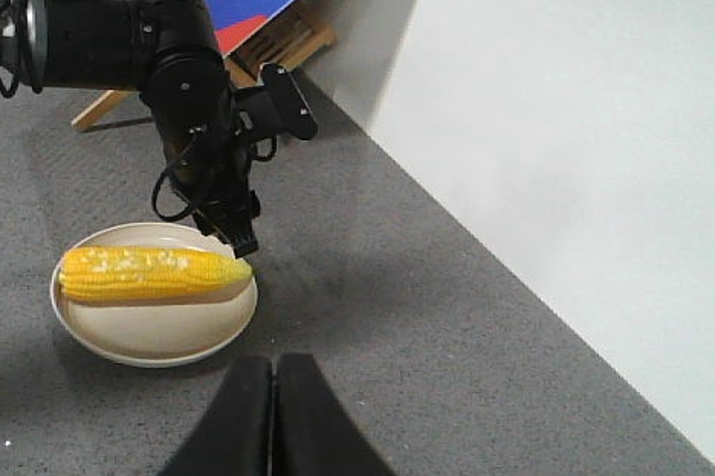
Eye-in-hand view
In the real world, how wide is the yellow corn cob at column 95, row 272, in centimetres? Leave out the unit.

5

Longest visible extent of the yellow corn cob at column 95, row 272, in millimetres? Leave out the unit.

179

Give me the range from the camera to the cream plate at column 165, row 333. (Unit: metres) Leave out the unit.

0.69

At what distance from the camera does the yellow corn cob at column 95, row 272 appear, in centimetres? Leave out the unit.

69

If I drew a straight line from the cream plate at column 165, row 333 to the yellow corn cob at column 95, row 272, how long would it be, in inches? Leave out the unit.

3

